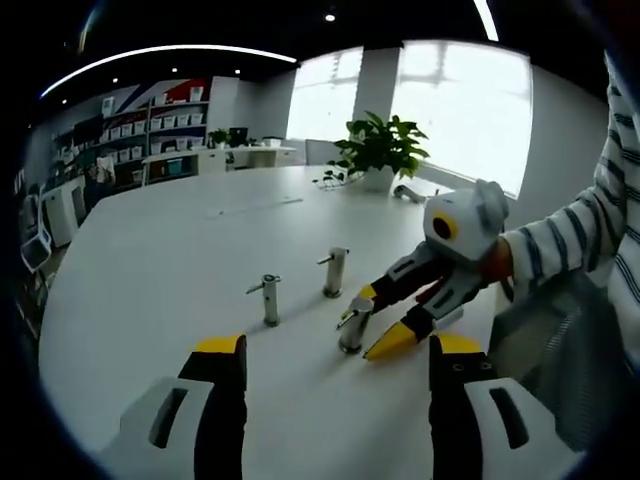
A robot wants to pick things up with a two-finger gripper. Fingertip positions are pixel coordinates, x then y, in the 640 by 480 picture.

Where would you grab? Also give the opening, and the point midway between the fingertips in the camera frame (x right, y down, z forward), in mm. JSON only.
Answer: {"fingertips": [[300, 271], [362, 271]], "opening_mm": 82, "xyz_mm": [-2, 34, 268]}

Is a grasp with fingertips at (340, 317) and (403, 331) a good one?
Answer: No

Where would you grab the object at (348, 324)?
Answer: [[319, 316], [385, 332]]

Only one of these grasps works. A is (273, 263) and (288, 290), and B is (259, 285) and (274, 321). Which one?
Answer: B

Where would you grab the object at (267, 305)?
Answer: [[247, 317], [282, 289]]

